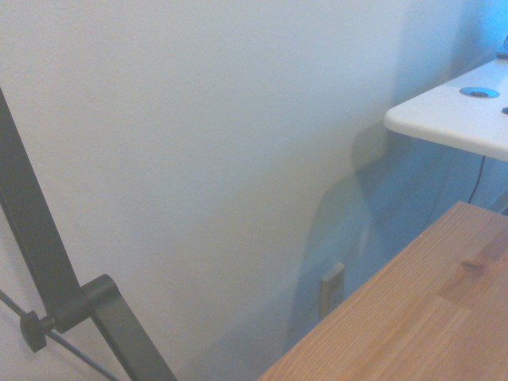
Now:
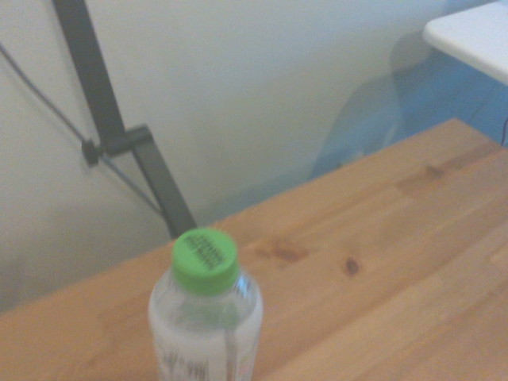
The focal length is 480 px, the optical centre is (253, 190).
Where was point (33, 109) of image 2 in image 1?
out of view
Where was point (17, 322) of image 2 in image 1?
out of view
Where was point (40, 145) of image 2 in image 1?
out of view
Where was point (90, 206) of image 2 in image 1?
out of view
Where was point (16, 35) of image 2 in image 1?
out of view
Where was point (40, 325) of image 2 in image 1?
out of view
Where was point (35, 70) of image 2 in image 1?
out of view
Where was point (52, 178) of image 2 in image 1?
out of view
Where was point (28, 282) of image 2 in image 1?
out of view
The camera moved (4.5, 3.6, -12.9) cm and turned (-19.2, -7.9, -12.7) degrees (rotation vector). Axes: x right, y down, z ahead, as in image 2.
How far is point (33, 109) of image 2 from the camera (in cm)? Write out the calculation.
Same point in image 1: out of view, so can't triangulate
Estimated depth ≈ 63.0 cm
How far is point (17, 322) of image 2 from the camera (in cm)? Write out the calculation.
Same point in image 1: out of view, so can't triangulate
Estimated depth ≈ 40.3 cm
